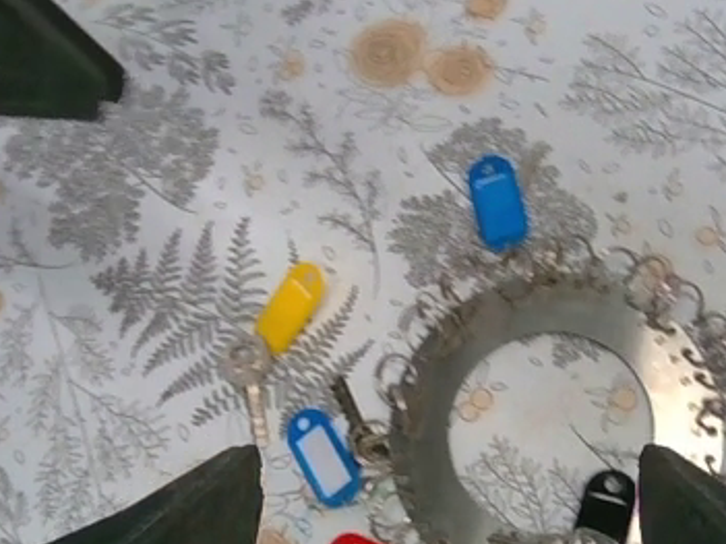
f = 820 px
Quick one: fingertip distance to the blue key near <497, 201>, in cm?
=> The gap is 24 centimetres.
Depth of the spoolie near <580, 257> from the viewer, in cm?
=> I can't answer that: there isn't a spoolie in the photo.
